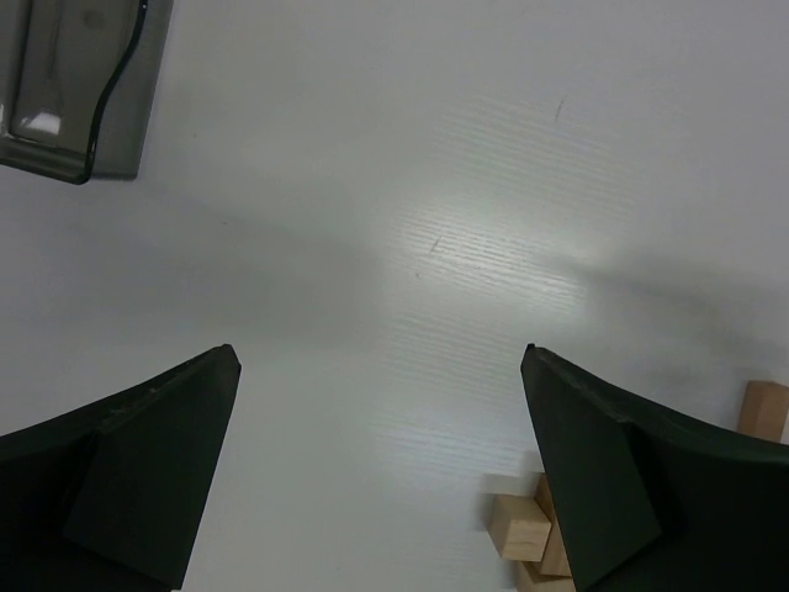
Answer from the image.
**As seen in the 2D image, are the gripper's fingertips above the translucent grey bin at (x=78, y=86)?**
no

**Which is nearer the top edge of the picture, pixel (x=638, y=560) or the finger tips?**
the finger tips

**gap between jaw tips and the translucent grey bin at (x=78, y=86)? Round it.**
23 cm

